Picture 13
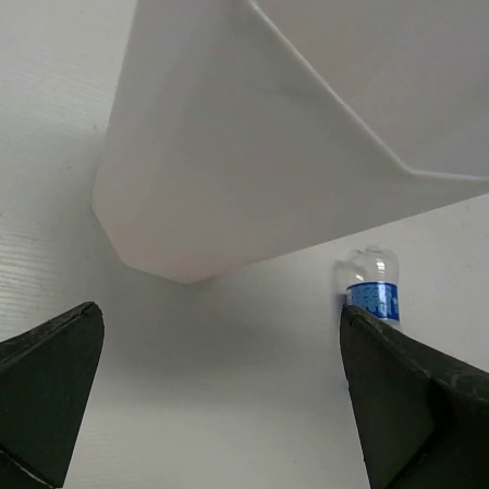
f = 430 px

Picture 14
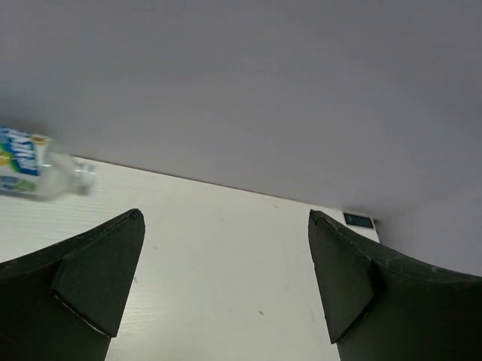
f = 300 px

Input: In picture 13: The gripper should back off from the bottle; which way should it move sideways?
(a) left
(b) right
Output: a
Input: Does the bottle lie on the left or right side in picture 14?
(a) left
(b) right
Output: a
